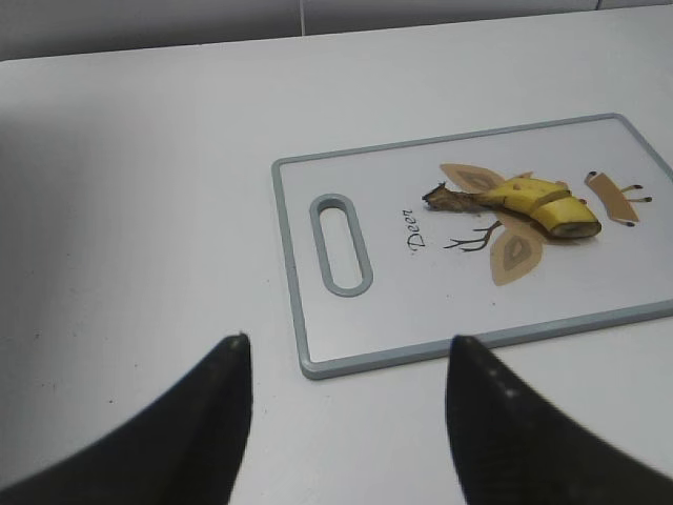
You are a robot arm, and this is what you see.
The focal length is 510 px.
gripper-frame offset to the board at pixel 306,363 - 27 mm left; 138 mm down; 207 mm forward
